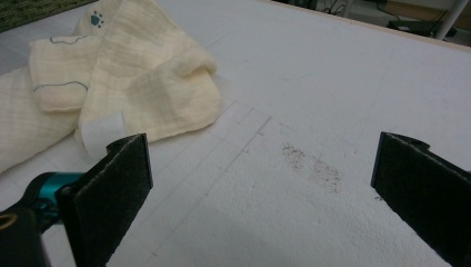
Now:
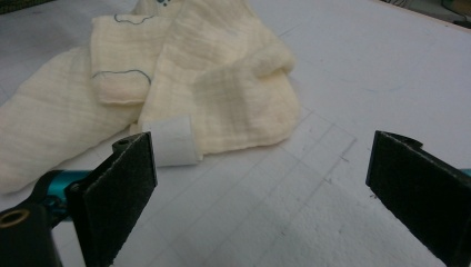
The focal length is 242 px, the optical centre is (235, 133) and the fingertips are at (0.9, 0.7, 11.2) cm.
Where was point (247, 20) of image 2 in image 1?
[171, 32]
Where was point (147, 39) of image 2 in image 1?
[82, 55]
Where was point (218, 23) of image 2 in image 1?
[144, 37]
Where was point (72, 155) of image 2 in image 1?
[22, 159]
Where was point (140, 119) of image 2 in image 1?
[79, 120]
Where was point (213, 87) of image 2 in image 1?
[143, 88]
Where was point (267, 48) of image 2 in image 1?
[186, 52]
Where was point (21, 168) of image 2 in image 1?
out of view
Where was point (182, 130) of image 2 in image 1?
[115, 124]
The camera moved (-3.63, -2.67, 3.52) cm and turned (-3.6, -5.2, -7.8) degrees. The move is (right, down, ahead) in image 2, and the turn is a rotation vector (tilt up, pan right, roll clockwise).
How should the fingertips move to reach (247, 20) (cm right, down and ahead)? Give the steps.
In image 1: (171, 32)
Lens distortion: small
Corrected for the turn = (171, 32) rotated by (3.6, 5.2, 7.8) degrees = (208, 9)
Disparity in x = 208 − 247 = -39 px
Pixels from centre = 208 − 235 = -27 px
Depth = (focal length × move right − pixels from centre × move ahead) ÷ disparity = (242 × (-3.63) − (-27) × 3.52) ÷ (-39) = (-878.46 − (-95.04)) ÷ (-39) = -783.42 ÷ (-39) = 20.1 cm
Right of the camera = (x − centre x) × depth ÷ focal length = (247 − 235) × 20.1 ÷ 242 = 1.0 cm
Down from the camera = (y − centre y) × depth ÷ focal length = (20 − 133) × 20.1 ÷ 242 = -9.4 cm
From the fingertips = (right, down, depth) − fingertips = (1.0, -9.4, 20.1) − (0.9, 0.7, 11.2) = (0.1, -10.1, 8.9) cm
Would the fingertips close on that exact spot? no
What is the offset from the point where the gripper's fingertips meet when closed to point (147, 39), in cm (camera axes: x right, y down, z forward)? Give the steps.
In image 1: (82, 55)
Lens distortion: small
Corrected for the turn = (82, 55) rotated by (3.6, 5.2, 7.8) degrees = (120, 24)
Disparity in x = 120 − 147 = -27 px
Pixels from centre = 120 − 235 = -115 px
Depth = (focal length × move right − pixels from centre × move ahead) ÷ disparity = (242 × (-3.63) − (-115) × 3.52) ÷ (-27) = (-878.46 − (-404.8)) ÷ (-27) = -473.66 ÷ (-27) = 17.5 cm
Right of the camera = (x − centre x) × depth ÷ focal length = (147 − 235) × 17.5 ÷ 242 = -6.4 cm
Down from the camera = (y − centre y) × depth ÷ focal length = (39 − 133) × 17.5 ÷ 242 = -6.8 cm
From the fingertips = (right, down, depth) − fingertips = (-6.4, -6.8, 17.5) − (0.9, 0.7, 11.2) = (-7.3, -7.5, 6.3) cm
Would the fingertips close on that exact spot? no
